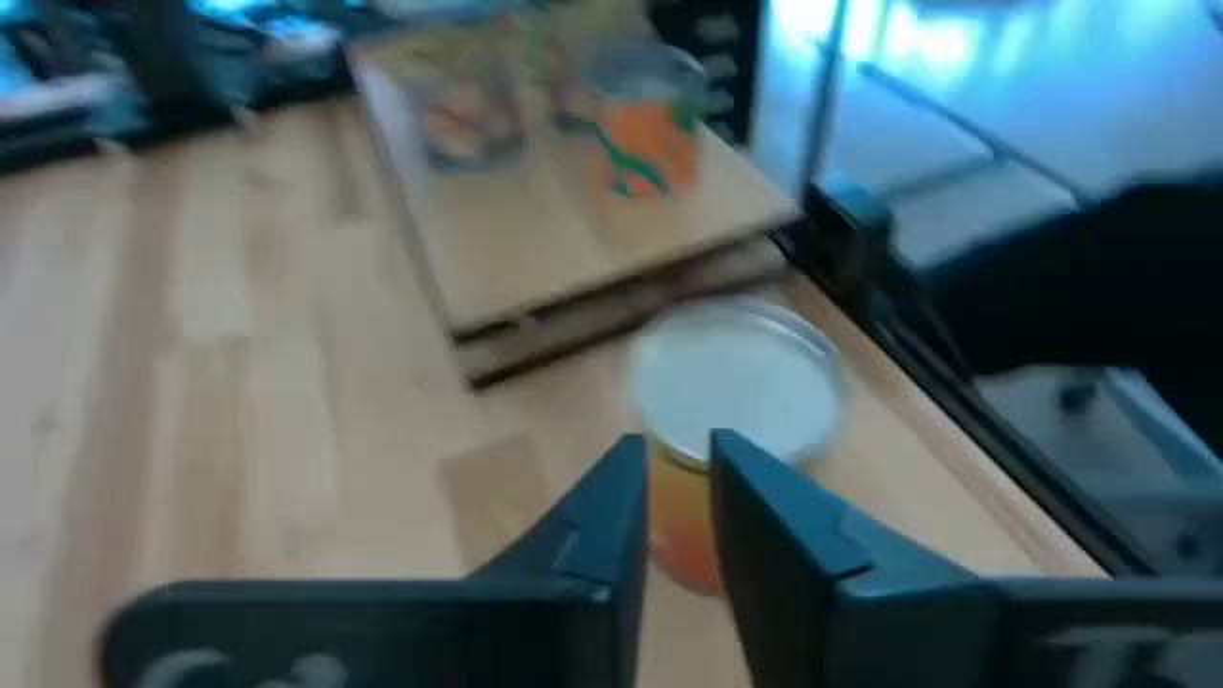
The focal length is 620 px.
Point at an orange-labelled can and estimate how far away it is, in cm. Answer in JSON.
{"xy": [646, 77], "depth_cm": 33.6}
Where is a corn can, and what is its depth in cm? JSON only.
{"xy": [732, 362], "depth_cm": 21.1}
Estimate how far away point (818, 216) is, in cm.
33.4
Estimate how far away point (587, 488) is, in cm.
8.1
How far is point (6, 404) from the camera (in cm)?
34.4
